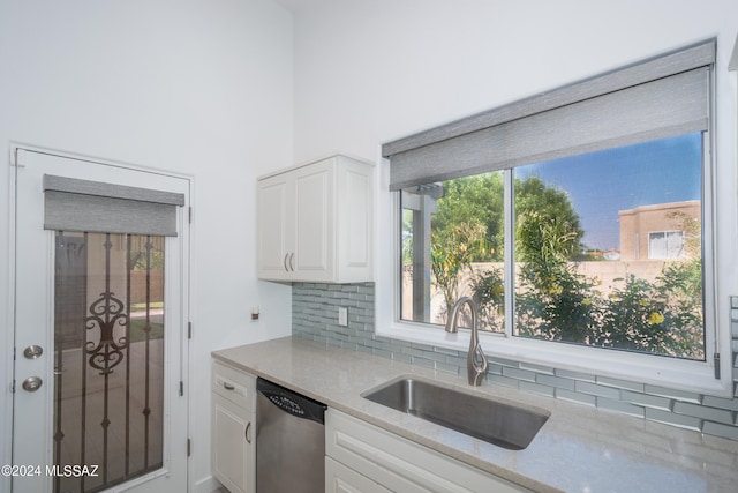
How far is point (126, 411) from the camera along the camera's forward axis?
2082 millimetres

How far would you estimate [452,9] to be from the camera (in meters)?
2.00

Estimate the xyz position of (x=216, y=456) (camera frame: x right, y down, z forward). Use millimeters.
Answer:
(-993, 1364, 2342)

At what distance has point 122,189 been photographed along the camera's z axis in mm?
2041

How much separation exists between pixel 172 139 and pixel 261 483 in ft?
6.95

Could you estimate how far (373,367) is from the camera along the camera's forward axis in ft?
6.82

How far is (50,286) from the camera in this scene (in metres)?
1.84

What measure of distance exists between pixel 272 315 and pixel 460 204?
1.65 m

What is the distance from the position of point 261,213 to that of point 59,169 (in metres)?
1.14

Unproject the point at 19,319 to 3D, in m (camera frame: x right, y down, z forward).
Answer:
(-1.71, 0.35, 1.76)

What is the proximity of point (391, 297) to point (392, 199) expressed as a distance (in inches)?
25.7

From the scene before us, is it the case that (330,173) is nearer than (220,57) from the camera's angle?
Yes

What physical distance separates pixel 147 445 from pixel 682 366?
276 centimetres

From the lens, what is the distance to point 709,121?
1.32m

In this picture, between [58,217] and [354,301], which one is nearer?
[58,217]

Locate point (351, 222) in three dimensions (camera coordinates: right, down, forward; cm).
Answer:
(-11, -15, 223)

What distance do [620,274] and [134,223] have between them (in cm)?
254

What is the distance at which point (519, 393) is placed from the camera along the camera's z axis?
5.46ft

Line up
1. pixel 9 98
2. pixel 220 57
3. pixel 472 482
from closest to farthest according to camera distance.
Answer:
1. pixel 472 482
2. pixel 9 98
3. pixel 220 57

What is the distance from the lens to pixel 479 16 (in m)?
1.89

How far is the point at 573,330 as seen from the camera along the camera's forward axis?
1.70 metres

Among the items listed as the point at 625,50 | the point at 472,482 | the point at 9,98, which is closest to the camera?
the point at 472,482
